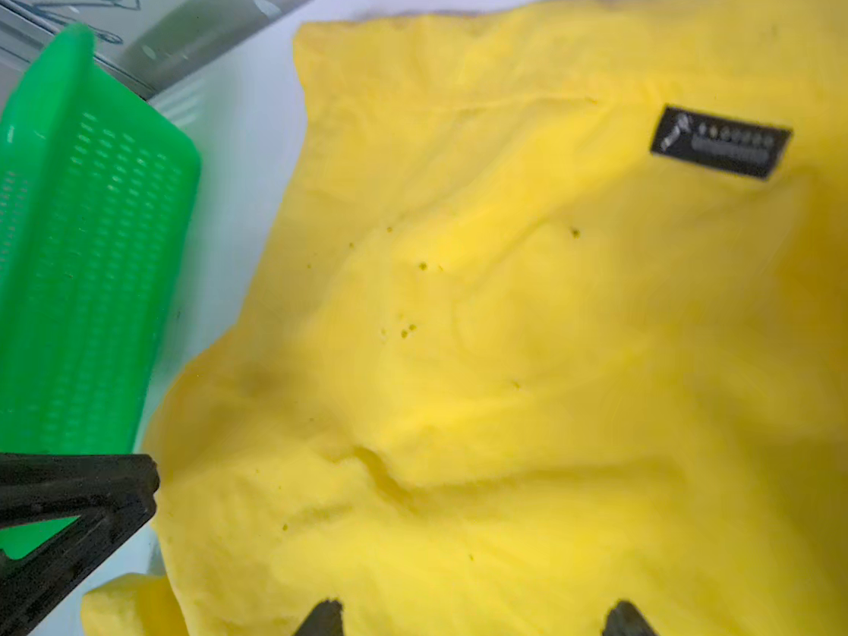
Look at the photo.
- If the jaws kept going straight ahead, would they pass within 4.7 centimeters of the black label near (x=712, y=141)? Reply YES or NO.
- NO
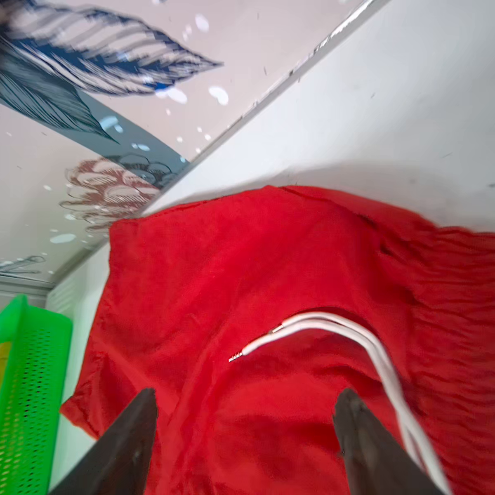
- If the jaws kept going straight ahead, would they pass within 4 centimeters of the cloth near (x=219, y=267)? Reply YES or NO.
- NO
